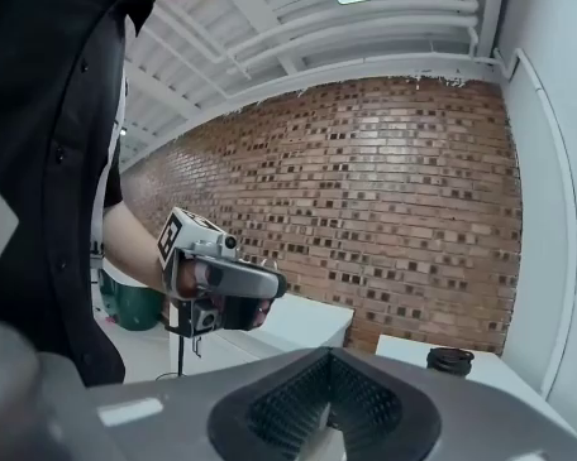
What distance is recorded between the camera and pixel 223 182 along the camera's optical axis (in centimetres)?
173.7

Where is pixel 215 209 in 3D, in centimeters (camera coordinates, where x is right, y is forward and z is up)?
(-64.6, 172.2, 19.5)

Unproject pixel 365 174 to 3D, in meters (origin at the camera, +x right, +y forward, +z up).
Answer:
(0.428, 1.039, 0.332)

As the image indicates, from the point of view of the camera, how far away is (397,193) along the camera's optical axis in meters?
0.916

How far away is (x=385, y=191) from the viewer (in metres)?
0.957

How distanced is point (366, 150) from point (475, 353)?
1.262 m

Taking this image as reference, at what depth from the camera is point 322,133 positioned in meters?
1.268

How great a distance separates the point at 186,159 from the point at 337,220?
2.137 m

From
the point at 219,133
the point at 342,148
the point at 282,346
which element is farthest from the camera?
the point at 219,133

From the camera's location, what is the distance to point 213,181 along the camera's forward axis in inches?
72.28

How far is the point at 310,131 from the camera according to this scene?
132.2 cm

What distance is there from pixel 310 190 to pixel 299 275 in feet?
1.784

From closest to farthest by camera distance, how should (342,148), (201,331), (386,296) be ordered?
(201,331)
(386,296)
(342,148)

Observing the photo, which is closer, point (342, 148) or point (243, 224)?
point (342, 148)

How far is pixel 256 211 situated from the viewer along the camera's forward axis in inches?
56.53

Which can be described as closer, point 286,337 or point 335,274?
point 286,337

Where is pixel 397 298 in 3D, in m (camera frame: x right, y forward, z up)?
(0.538, 0.810, -0.338)

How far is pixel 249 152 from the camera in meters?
1.627

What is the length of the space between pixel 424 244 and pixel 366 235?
0.309 metres

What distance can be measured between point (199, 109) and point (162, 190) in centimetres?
128.2

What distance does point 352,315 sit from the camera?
35.53 inches

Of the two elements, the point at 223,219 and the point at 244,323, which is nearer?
the point at 244,323

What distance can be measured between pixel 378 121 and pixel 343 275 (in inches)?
38.93
